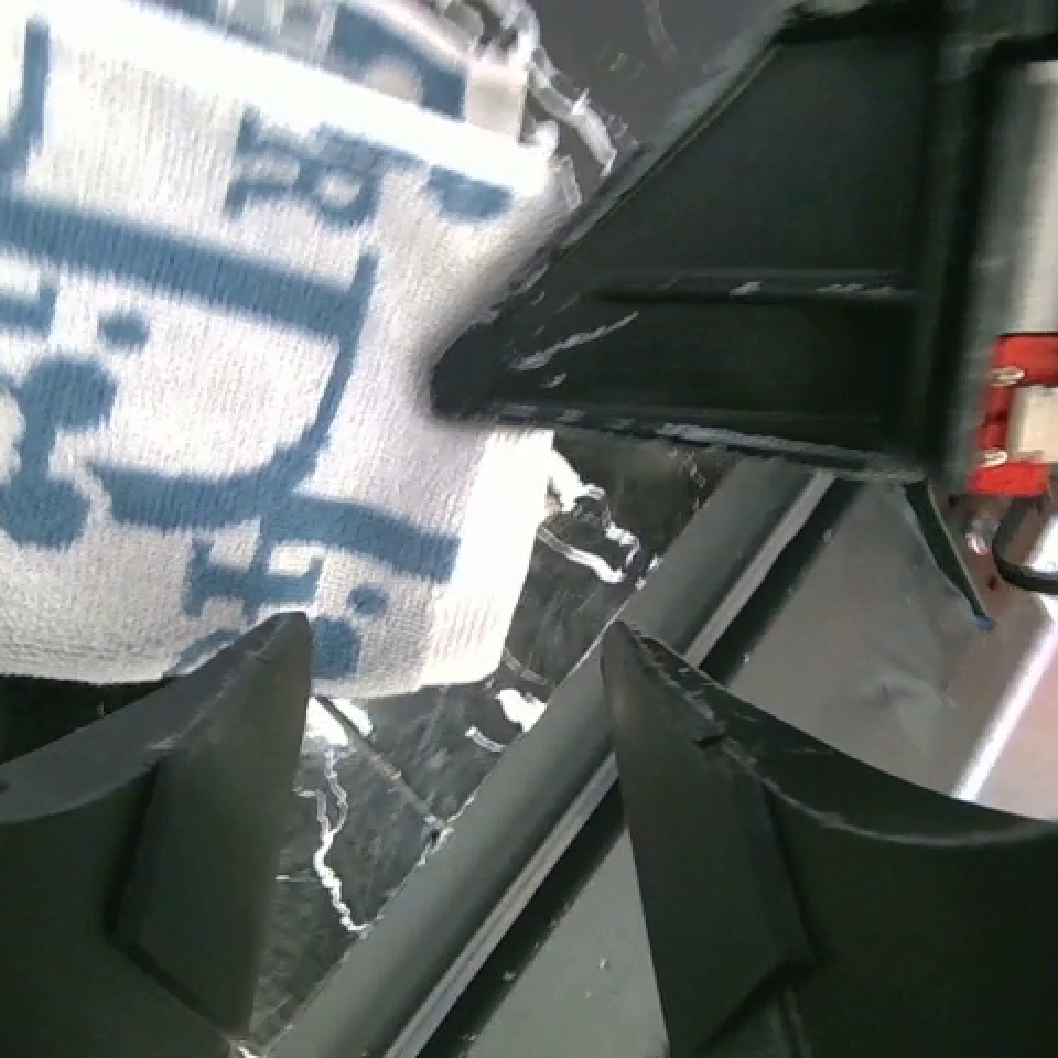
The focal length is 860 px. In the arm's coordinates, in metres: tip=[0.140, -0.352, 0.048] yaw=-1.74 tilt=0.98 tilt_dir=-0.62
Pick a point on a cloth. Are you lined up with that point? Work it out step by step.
Cloth: pixel (120, 276)
Going straight down, the gripper lands at: (371, 626)
Offset right in the image ≈ -0.049 m
Offset up in the image ≈ 0.064 m
Image right, in the arm's axes = (cos(yaw), sin(yaw)) = (cos(-1.74), sin(-1.74)) = (-0.168, -0.986)
Image up, in the arm's axes = (-sin(yaw), cos(yaw)) = (0.986, -0.168)
Move = offset right × image right + offset up × image up = -0.049 × (-0.168, -0.986) + 0.064 × (0.986, -0.168) = (0.071, 0.038) m
New position = tip + move = (0.140, -0.352) + (0.071, 0.038) = (0.211, -0.314) m
Distance to move = √(0.071² + 0.038²) = 0.081 m
Lined up (within 0.02 m)? 0.081 ≥ 0.02, so no
